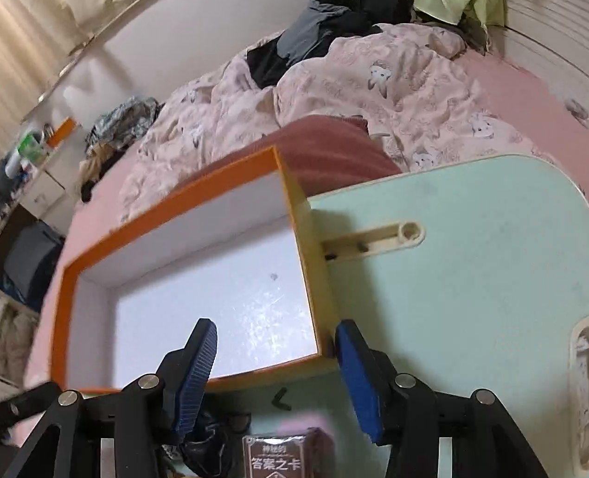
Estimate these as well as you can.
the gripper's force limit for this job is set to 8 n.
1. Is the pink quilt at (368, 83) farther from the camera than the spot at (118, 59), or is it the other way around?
spot at (118, 59)
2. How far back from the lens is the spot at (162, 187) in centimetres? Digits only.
54.5
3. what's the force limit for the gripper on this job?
8 n
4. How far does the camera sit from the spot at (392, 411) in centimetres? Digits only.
6.6
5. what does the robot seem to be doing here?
moving or placing an orange-rimmed box
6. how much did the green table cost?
can't tell its price from a photo.
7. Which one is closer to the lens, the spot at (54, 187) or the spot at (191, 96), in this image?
spot at (191, 96)
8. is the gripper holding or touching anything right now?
it seems to have one finger against the corner of the open box with the orange rim.
